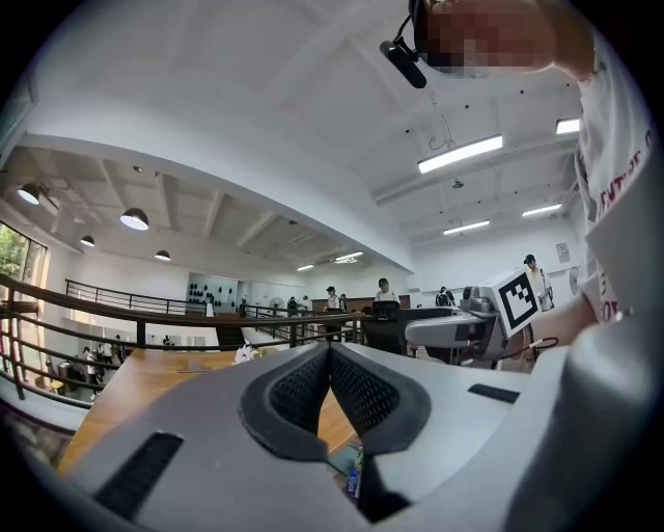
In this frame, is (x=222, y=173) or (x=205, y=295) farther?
(x=205, y=295)

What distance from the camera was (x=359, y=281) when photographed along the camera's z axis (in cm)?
628.3

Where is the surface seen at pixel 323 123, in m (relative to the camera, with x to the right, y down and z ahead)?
(-0.097, -2.203, 1.921)

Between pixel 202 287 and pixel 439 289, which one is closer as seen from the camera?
pixel 439 289

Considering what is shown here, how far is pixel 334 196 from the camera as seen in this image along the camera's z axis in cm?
233.2

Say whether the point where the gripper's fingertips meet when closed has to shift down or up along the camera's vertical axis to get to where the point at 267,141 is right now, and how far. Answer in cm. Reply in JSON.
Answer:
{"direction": "up", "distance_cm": 158.6}

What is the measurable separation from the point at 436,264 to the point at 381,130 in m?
4.312

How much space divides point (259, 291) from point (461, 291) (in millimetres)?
7507

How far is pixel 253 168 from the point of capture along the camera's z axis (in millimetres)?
1387

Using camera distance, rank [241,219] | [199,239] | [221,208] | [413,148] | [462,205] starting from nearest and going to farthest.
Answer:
[413,148]
[462,205]
[221,208]
[241,219]
[199,239]

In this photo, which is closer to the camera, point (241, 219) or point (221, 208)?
point (221, 208)

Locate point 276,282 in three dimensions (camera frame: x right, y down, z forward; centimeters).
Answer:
(-235.3, 73.2, 672.2)

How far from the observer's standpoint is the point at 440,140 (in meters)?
1.902

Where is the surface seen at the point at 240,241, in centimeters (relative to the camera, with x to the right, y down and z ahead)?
(-374.2, -101.0, 600.7)

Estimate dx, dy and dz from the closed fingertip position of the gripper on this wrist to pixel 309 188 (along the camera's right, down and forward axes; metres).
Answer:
(-0.270, -1.074, 1.828)

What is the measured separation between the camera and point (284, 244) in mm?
5957

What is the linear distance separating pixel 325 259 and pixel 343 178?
4135 mm

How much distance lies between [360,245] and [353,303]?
4.099 meters

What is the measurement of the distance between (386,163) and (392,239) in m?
1.839

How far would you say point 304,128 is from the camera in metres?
1.991

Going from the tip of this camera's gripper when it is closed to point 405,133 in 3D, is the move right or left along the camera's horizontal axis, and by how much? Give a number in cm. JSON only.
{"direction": "right", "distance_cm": 122.0}

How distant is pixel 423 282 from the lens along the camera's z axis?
4.743 meters

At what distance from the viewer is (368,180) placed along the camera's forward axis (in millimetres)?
3086

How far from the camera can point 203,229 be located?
16.054 feet

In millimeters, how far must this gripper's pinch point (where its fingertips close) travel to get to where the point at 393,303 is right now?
1597

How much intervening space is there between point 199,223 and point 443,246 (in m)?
8.444

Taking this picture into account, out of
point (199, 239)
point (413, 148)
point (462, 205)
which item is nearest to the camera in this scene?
point (413, 148)
